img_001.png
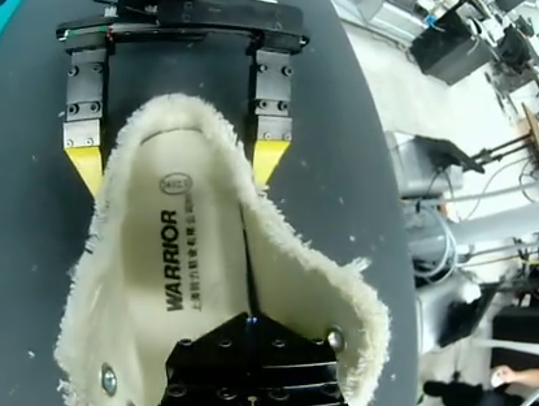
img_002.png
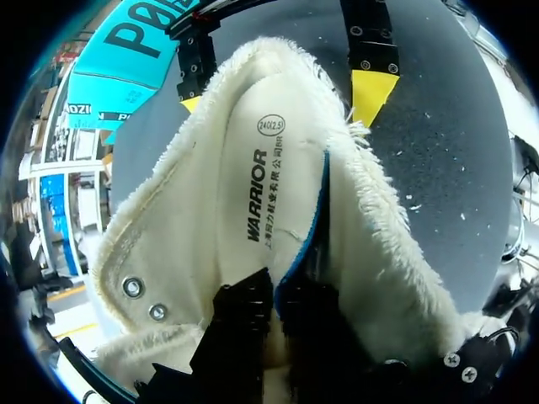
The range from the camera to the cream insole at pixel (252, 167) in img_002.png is 3.9 inches.
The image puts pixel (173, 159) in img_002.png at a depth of 2.8 inches.
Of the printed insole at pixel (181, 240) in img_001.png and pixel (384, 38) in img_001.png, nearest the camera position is the printed insole at pixel (181, 240) in img_001.png.
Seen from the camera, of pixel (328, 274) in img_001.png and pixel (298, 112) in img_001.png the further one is pixel (298, 112) in img_001.png.
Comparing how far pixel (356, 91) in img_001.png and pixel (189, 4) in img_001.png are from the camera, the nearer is pixel (189, 4) in img_001.png.
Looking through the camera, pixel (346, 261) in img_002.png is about 2.7 inches away.
